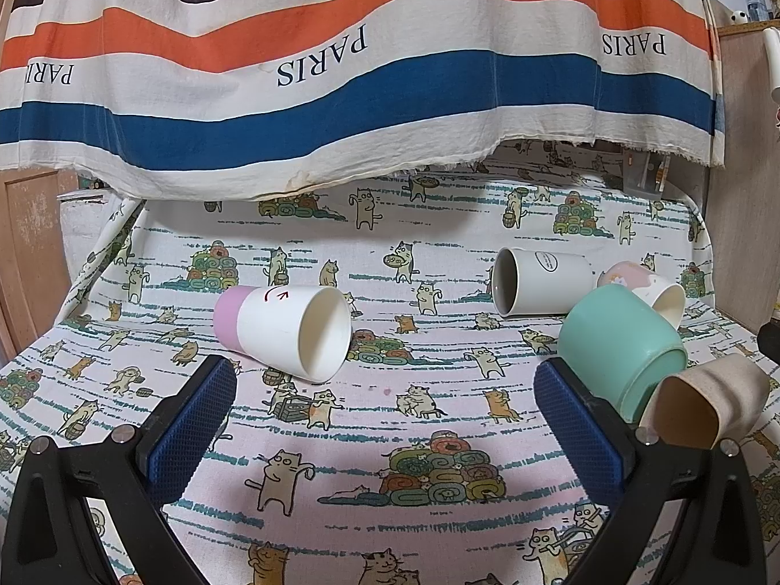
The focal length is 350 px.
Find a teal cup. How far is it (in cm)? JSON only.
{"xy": [615, 342], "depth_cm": 20.7}
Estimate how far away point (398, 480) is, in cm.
18.3
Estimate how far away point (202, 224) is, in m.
0.42
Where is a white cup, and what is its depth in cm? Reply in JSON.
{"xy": [296, 329], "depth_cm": 24.1}
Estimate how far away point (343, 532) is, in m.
0.14
